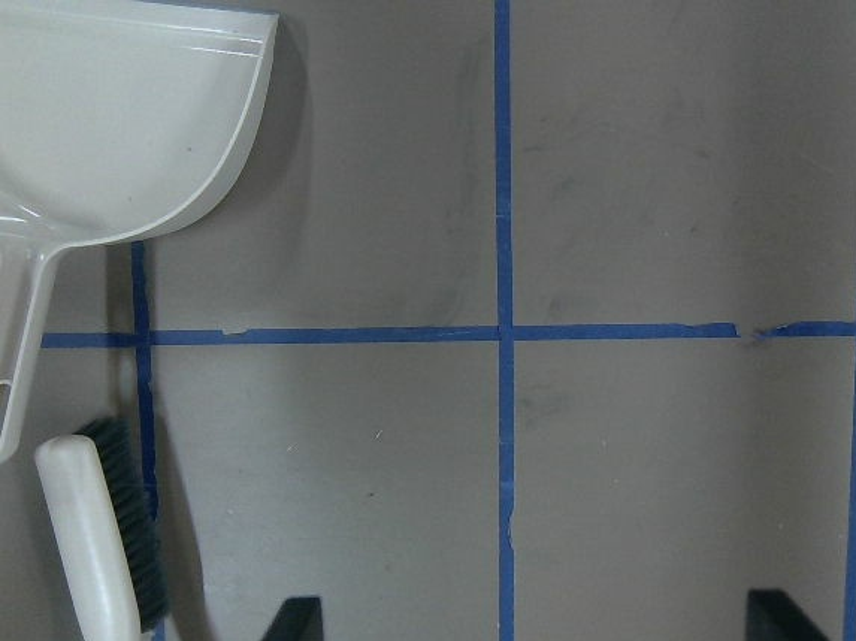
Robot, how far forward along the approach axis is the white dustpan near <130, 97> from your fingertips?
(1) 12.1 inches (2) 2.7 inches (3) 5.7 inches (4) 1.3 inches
1
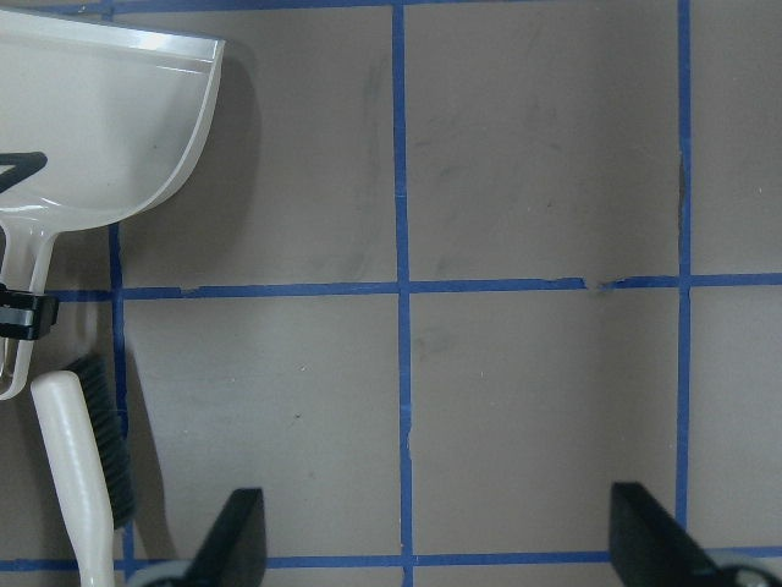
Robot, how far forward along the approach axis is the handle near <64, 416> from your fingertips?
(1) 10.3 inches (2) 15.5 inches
1
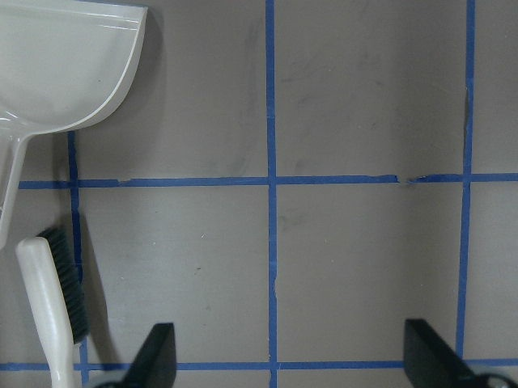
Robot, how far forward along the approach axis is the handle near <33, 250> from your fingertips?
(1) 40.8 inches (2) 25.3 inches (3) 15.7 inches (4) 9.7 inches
4
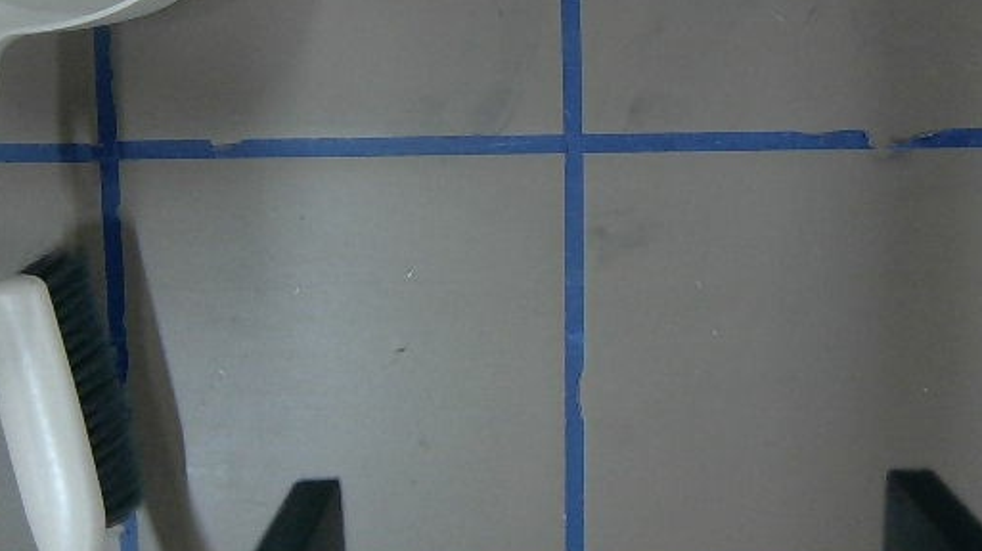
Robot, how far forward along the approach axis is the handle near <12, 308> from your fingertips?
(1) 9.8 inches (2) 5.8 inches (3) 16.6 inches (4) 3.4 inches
1
